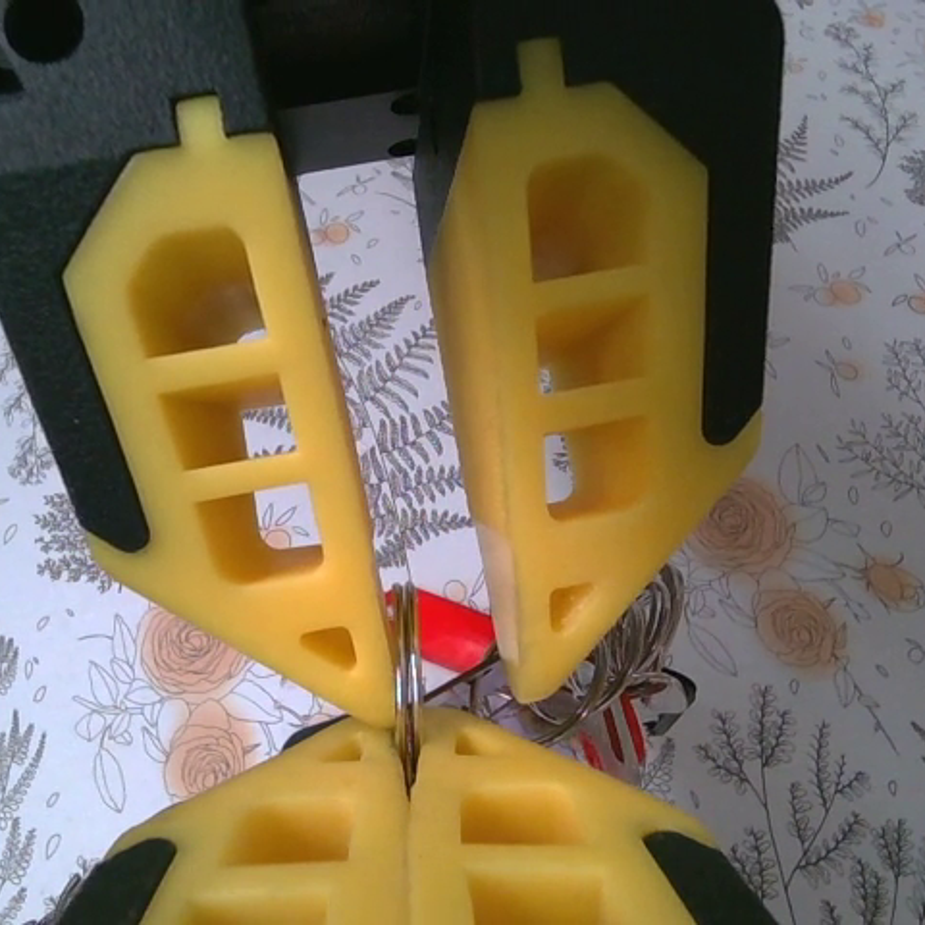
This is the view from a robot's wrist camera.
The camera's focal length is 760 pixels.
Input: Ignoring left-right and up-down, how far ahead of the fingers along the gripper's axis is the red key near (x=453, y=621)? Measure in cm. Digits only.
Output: 13.1
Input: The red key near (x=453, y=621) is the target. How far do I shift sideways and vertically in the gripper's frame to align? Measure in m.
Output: 0.018 to the right / 0.079 down
